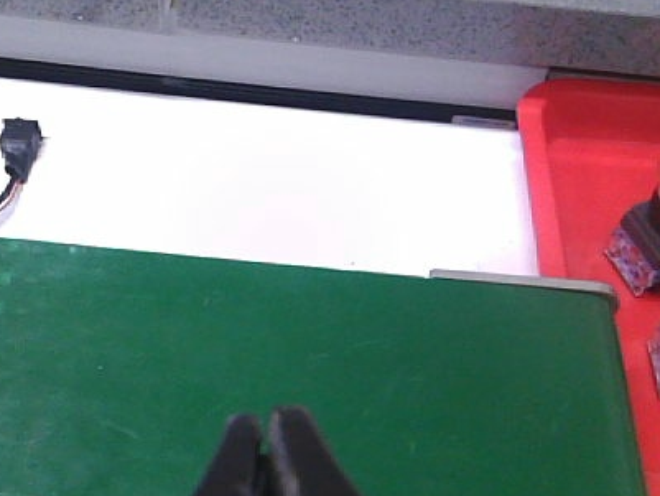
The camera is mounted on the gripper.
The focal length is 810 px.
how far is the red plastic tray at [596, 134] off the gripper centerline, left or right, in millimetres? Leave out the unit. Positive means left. -193
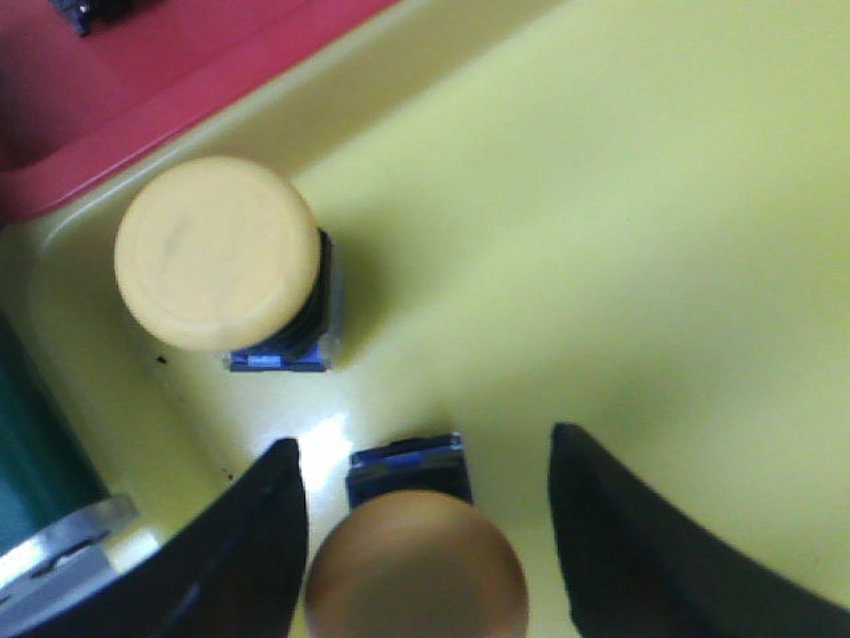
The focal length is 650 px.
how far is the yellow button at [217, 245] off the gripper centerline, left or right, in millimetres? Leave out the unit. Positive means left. +43
